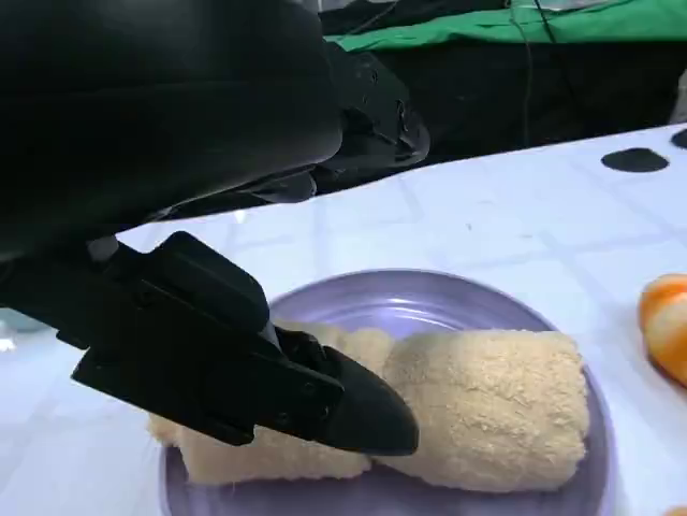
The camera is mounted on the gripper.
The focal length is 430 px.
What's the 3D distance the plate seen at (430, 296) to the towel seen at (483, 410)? 126 mm
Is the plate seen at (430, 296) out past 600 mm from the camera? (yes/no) No
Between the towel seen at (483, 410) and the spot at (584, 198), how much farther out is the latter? 215 mm
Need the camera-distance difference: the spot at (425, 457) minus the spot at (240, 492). -31 mm
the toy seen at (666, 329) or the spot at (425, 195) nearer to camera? The toy seen at (666, 329)
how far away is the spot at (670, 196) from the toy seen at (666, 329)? 198 mm
